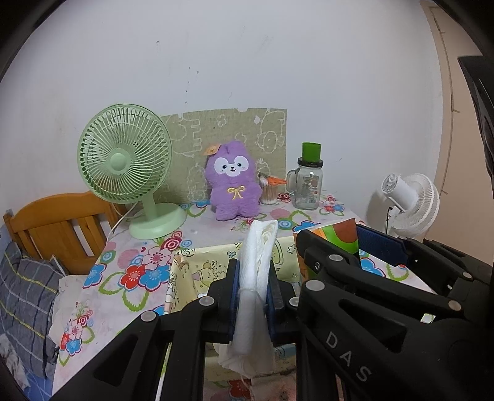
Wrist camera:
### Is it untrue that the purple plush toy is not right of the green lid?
no

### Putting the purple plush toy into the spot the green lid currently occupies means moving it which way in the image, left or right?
right

